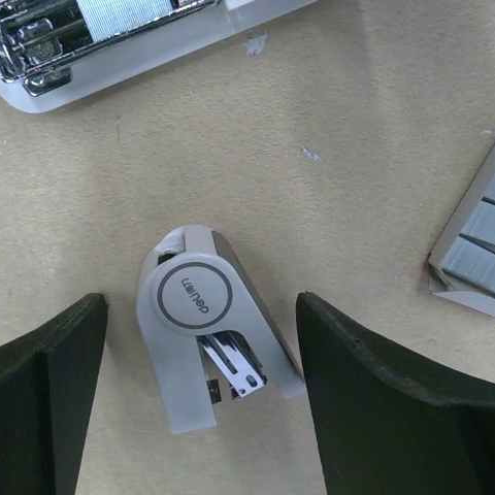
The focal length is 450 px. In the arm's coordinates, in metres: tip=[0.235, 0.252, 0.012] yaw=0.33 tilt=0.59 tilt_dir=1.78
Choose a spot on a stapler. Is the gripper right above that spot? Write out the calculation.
Stapler: at (204, 317)
Going straight down, the gripper lands at: (200, 300)
Offset right in the picture ≈ -0.001 m
Offset up in the picture ≈ 0.004 m
Picture right, in the arm's axes = (cos(yaw), sin(yaw)) = (cos(0.33), sin(0.33)) = (0.946, 0.324)
Picture up, in the arm's axes = (-sin(yaw), cos(yaw)) = (-0.324, 0.946)
Move = offset right * picture right + offset up * picture up = -0.001 * (0.946, 0.324) + 0.004 * (-0.324, 0.946) = (-0.002, 0.003) m
New position = tip + move = (0.235, 0.252) + (-0.002, 0.003) = (0.233, 0.255) m
Distance to move = sqrt((-0.002)^2 + 0.003^2) = 0.004 m
Lined up (within 0.02 m)? 0.004 < 0.02, so yes
